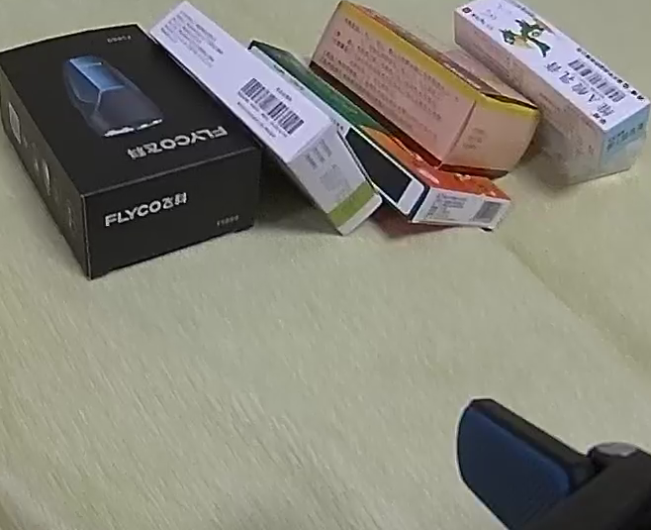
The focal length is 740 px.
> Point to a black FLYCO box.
(124, 158)
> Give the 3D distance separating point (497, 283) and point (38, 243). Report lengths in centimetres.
about 20.8 cm
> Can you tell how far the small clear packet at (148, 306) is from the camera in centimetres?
small clear packet not visible
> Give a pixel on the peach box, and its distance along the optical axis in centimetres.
(420, 83), 35.1 cm
